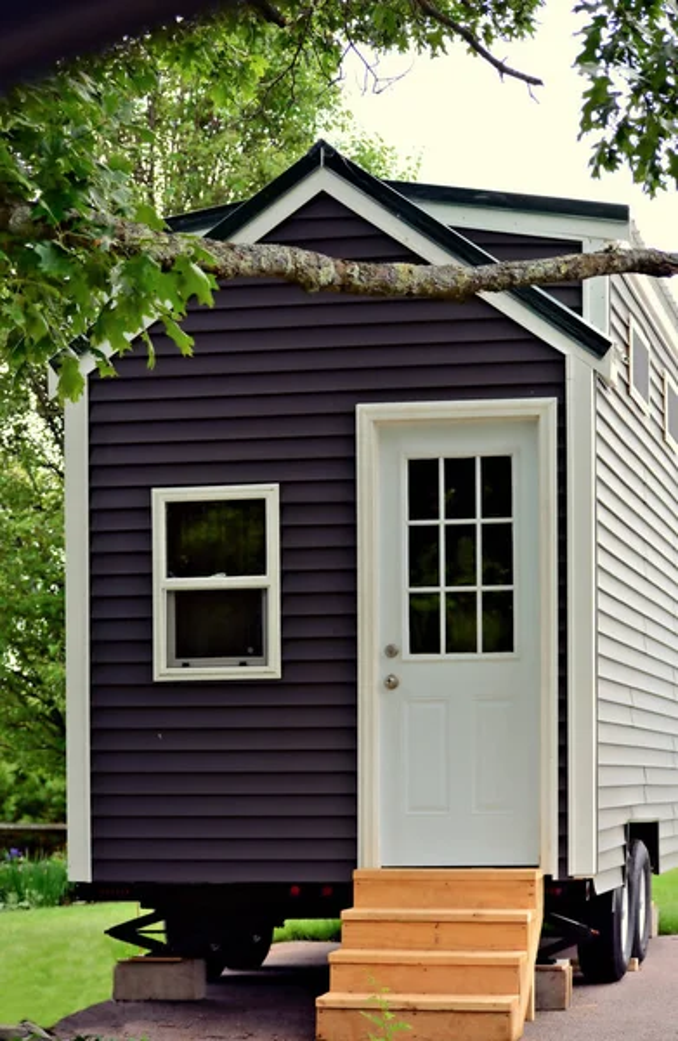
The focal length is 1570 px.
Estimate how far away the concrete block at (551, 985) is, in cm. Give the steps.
Edge pixels: (559, 959), (559, 1011)
True size ≈ 26.0 cm
Size in pixels = 1011 - 959 = 52 px
Distance from the camera = focal length · true size / size in pixels = 1570 · 26.0 / 52 = 785.0 cm
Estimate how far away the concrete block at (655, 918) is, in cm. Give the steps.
Edge pixels: (654, 903), (653, 938)
True size ≈ 24.9 cm
Size in pixels = √((654 - 653)² + (938 - 903)²) = 35 px
Distance from the camera = focal length · true size / size in pixels = 1570 · 24.9 / 35 = 1116.9 cm
